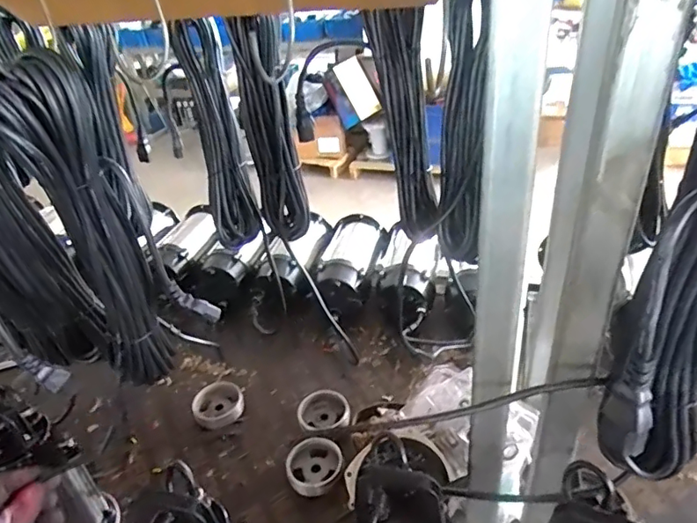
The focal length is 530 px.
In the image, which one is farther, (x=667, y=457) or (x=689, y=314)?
(x=667, y=457)

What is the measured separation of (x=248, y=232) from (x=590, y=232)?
565 millimetres

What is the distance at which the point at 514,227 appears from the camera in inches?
15.63

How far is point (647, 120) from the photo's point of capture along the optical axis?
1.154 ft

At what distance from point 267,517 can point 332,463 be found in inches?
4.86

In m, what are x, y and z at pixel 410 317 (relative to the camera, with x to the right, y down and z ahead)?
(0.125, 0.112, 1.070)

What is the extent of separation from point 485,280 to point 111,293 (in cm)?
34.3

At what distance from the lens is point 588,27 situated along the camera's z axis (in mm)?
330

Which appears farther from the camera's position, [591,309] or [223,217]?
[223,217]

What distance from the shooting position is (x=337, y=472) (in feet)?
2.716

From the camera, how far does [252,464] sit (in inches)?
34.54

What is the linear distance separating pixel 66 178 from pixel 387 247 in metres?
0.848

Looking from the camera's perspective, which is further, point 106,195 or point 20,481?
point 20,481

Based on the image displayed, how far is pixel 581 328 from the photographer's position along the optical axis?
1.466ft

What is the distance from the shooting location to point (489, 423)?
523 millimetres

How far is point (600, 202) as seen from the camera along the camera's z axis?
389mm

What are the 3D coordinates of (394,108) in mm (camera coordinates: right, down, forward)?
(60, -198, 688)

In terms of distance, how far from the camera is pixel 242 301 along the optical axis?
3.877ft

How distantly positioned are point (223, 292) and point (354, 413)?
1.435 ft

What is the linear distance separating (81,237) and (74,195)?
39 millimetres

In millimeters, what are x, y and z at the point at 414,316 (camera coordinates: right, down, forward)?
(134, 111, 1072)

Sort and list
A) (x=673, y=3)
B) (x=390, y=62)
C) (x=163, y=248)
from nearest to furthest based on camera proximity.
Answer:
(x=673, y=3) < (x=390, y=62) < (x=163, y=248)

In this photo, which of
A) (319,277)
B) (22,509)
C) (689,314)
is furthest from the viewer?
(319,277)
